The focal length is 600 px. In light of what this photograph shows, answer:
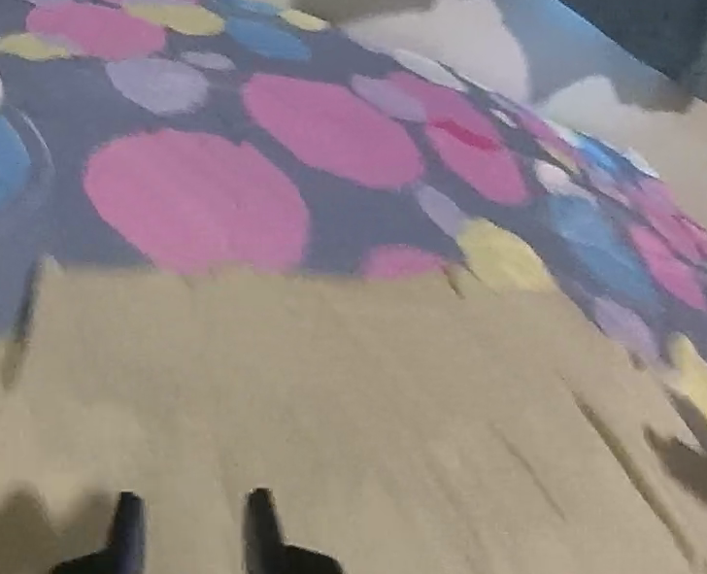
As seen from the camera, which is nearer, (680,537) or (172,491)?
(172,491)

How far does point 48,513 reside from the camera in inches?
5.93

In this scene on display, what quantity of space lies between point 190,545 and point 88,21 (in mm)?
438

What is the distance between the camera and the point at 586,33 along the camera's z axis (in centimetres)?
87.8

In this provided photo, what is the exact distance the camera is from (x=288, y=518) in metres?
0.196

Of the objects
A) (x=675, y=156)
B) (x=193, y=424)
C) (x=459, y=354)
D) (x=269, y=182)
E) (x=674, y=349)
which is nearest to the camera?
(x=193, y=424)

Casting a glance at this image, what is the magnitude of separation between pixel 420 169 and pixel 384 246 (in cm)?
13.0

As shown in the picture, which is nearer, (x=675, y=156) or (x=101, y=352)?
(x=101, y=352)

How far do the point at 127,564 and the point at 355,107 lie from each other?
0.472 meters

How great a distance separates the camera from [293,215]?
0.347m

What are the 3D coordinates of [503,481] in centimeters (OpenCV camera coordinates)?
(7.4, 8.7, 26.2)

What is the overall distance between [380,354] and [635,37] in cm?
75.4

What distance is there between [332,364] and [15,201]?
0.569 ft

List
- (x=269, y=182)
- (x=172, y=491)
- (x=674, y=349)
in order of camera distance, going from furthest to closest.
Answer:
1. (x=674, y=349)
2. (x=269, y=182)
3. (x=172, y=491)

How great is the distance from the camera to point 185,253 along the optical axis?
279 mm

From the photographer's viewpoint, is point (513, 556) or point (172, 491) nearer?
point (172, 491)

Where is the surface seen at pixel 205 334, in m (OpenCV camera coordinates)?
(-0.062, 0.020, 0.244)

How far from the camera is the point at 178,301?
25.1cm

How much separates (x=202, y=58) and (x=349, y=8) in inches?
13.01

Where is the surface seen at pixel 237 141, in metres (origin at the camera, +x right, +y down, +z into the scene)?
(-0.073, -0.097, 0.378)

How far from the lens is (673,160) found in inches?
48.06

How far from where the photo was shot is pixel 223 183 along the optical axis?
13.33 inches

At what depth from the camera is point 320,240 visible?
0.340 metres
